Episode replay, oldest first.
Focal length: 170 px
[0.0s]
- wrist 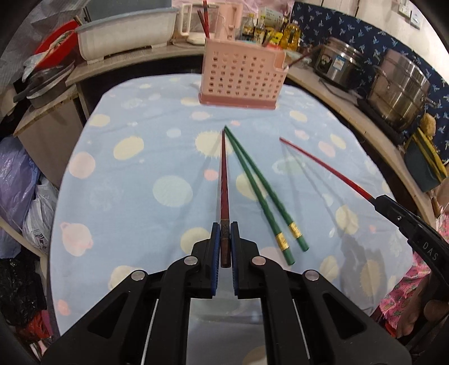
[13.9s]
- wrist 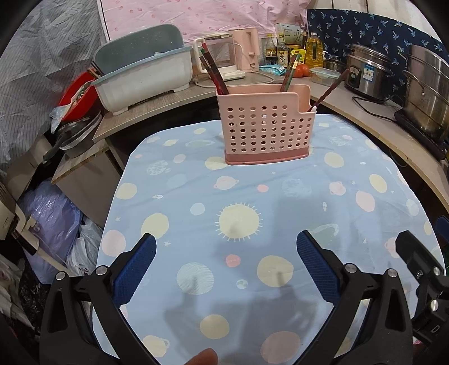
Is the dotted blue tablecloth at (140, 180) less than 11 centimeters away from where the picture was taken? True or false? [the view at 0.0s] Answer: False
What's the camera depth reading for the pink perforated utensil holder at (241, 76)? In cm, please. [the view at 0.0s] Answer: About 30 centimeters
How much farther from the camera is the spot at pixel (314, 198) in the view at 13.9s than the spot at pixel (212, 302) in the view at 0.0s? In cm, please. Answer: 13 centimeters
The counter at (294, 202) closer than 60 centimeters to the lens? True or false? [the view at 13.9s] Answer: True
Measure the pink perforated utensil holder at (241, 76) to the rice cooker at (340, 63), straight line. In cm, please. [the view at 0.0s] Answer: About 69 centimeters
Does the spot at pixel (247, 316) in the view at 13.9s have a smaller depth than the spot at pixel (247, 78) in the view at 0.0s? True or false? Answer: True
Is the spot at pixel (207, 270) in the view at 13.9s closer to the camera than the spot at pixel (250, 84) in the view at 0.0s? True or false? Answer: True
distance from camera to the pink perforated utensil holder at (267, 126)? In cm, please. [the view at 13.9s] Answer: About 29 centimeters
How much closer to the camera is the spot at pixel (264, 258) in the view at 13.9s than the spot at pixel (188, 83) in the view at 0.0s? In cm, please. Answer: 20 centimeters
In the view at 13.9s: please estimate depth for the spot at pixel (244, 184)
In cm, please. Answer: About 31 centimeters
